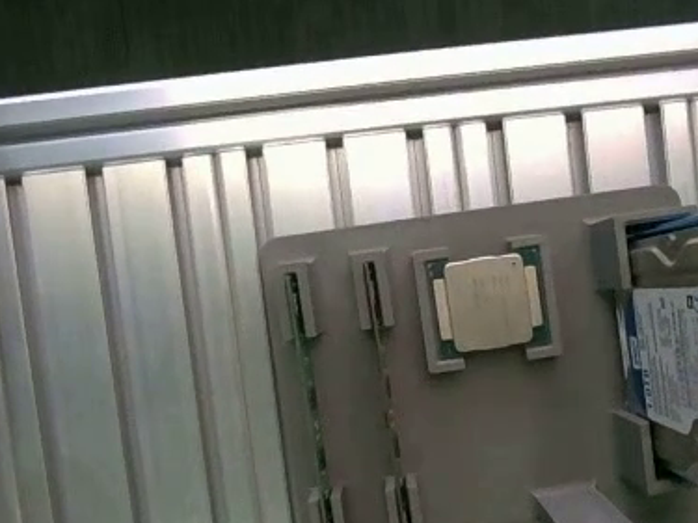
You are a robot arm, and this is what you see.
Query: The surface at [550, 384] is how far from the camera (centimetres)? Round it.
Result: Depth: 35 cm.
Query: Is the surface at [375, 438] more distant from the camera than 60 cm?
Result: No
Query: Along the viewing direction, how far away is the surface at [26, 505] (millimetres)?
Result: I'd say 369 mm.
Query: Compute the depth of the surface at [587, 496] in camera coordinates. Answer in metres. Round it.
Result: I'd say 0.34 m.
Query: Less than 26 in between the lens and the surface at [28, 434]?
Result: Yes
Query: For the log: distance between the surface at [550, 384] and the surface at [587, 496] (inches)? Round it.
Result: It's about 2 in.
